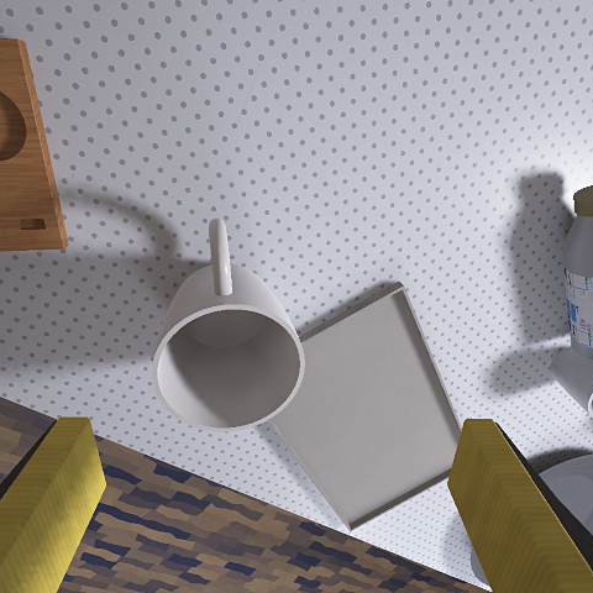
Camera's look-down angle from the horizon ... 63°
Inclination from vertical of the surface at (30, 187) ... 90°
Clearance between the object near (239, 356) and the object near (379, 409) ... 18 mm
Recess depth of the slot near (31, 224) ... 4 mm
